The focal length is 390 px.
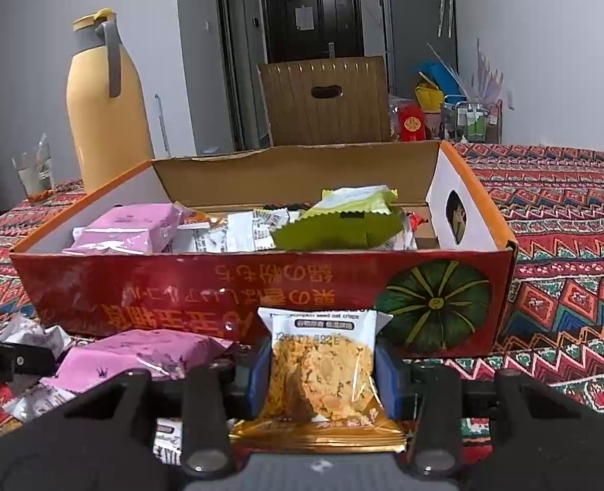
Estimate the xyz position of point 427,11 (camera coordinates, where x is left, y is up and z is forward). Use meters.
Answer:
(-0.931, 1.811, 2.468)

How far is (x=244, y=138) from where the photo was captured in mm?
3891

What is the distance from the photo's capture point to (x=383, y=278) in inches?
6.93

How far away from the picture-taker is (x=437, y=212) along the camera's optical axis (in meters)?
0.335

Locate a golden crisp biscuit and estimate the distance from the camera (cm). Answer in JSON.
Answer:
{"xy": [322, 375], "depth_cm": 12.4}

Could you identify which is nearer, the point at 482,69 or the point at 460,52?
the point at 482,69

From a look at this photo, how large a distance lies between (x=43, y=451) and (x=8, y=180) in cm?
437.9

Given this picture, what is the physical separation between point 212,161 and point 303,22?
182.78 inches

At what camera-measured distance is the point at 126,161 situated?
588 mm

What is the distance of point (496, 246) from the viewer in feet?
0.583

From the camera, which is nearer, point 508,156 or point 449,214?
point 449,214

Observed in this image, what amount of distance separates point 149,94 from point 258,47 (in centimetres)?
213.3

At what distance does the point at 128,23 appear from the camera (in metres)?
2.373

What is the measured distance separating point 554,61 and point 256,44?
3865 millimetres

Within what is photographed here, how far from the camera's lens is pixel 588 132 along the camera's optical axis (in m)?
0.928

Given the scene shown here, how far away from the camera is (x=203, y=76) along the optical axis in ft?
9.441

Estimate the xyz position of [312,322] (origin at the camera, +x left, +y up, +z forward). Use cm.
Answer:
(-0.4, -2.8, 14.0)

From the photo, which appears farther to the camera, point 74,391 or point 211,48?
point 211,48
